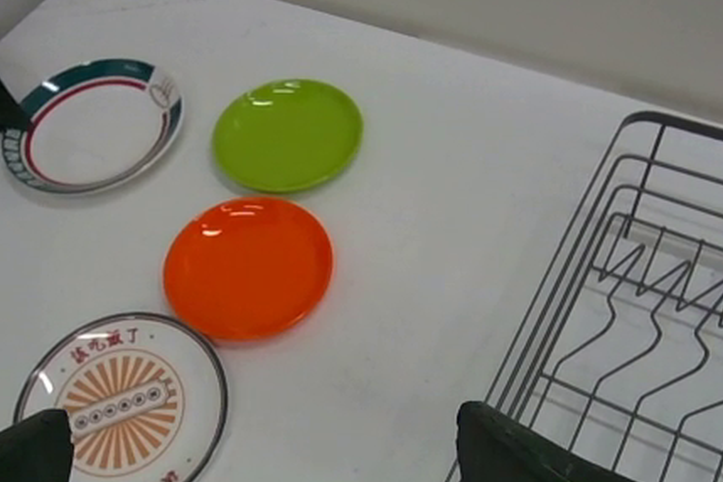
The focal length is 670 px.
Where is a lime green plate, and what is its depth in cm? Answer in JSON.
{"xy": [287, 135], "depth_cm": 66.7}
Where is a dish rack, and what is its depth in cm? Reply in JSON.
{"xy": [688, 413], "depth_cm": 48.1}
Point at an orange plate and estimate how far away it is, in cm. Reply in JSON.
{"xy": [248, 267], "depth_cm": 59.4}
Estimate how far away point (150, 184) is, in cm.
66.8
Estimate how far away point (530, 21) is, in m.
0.646
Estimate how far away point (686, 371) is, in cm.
50.0
